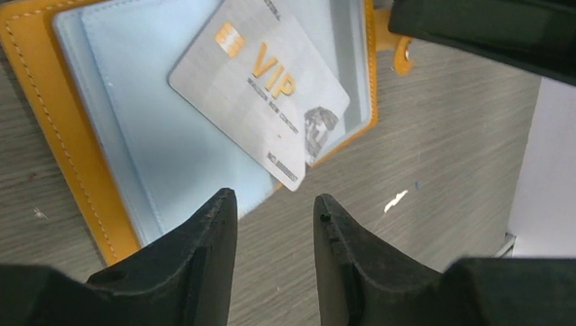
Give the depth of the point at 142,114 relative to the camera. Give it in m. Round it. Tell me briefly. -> About 0.13m from the camera.
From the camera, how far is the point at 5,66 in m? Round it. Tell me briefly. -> It's 0.11m away.
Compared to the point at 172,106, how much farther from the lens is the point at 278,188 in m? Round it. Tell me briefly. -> Depth difference is 0.06m.
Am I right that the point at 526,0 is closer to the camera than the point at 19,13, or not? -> No.
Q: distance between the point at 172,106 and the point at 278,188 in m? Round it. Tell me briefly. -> That's roughly 0.08m.
